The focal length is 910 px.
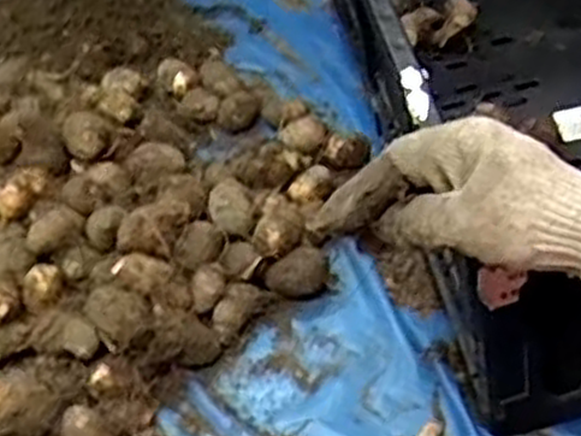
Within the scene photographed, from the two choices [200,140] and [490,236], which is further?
[200,140]

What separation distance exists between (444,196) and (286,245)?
28.6 centimetres

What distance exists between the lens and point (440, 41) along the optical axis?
3.021 ft

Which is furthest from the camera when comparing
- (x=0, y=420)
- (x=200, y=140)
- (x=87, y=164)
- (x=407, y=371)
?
(x=200, y=140)

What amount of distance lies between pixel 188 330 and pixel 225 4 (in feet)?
1.560

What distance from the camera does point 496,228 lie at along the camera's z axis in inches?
17.55

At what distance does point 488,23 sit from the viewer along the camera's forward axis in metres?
0.920

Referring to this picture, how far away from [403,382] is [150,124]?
32.3 centimetres

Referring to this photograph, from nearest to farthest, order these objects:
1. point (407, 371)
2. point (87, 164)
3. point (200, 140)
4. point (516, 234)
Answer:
point (516, 234) < point (407, 371) < point (87, 164) < point (200, 140)

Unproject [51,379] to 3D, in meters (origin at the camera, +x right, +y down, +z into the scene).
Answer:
(-0.173, 0.117, 0.679)

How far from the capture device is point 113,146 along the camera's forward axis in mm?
810

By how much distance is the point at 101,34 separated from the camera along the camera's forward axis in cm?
99.0

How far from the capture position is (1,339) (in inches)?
27.21

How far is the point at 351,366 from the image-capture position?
0.713 meters

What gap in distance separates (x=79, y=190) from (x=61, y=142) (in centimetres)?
6.1

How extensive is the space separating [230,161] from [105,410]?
25.4 centimetres

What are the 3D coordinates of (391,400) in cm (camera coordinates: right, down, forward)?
(7.7, 13.8, 69.0)

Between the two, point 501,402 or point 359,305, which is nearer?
point 501,402

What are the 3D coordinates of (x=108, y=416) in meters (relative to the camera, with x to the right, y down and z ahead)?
(-0.129, 0.141, 0.667)

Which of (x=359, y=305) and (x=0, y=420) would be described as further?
(x=359, y=305)

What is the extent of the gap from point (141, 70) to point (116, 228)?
0.298m

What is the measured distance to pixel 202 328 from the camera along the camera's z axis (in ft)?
2.350

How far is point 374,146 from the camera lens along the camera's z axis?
2.806ft
